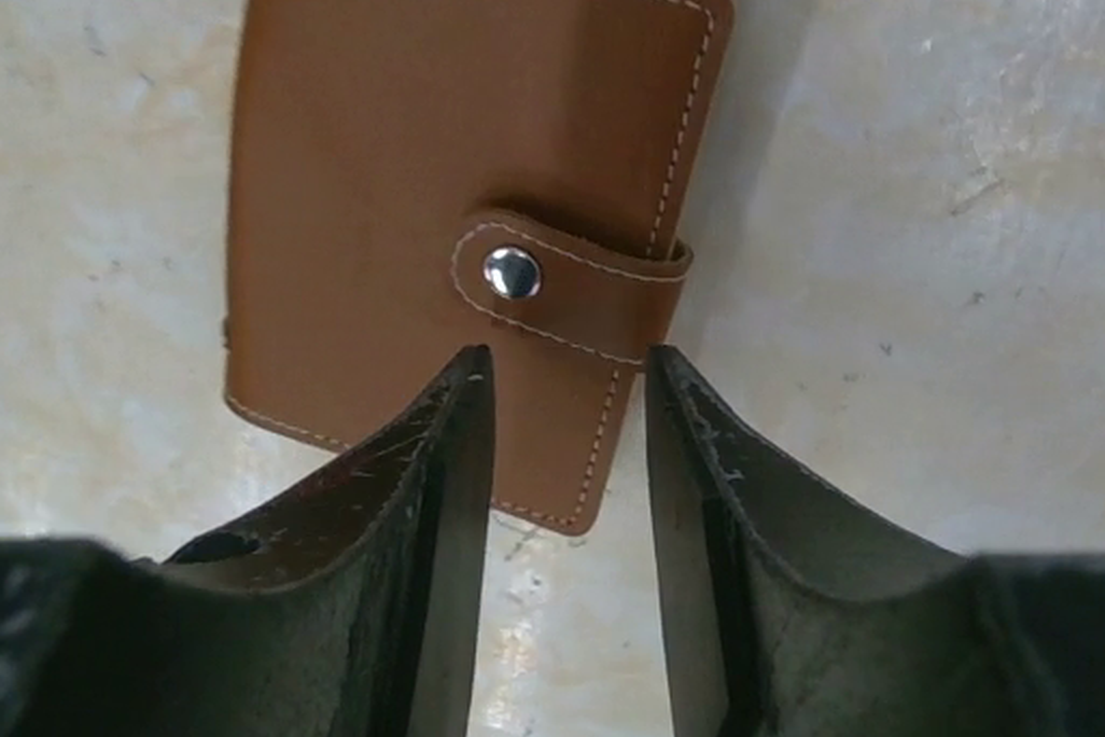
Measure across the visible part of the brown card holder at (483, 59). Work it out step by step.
Actual size ~ 8.1 cm
Opposite edges: (233, 143), (686, 269)
Size in pixels = sqrt((686 - 233)**2 + (269 - 143)**2) = 470 px
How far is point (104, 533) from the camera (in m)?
0.228
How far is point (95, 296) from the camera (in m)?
0.200
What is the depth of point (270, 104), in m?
0.157
